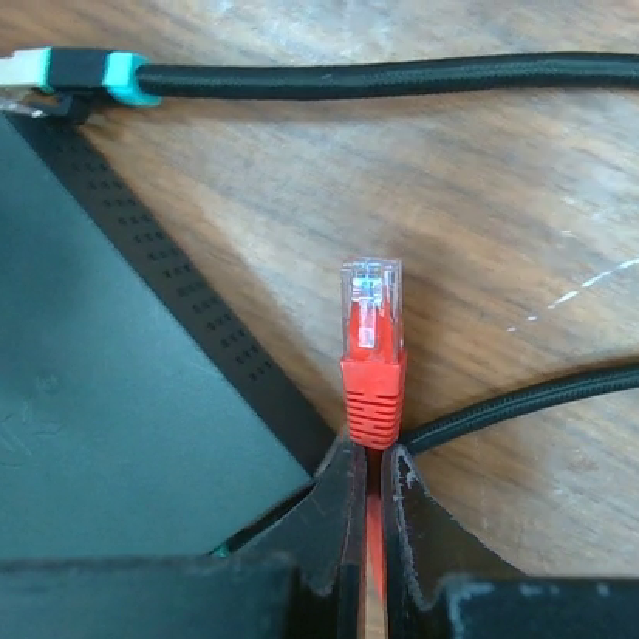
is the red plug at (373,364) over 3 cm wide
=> Nope
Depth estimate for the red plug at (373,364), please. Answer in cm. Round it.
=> 13
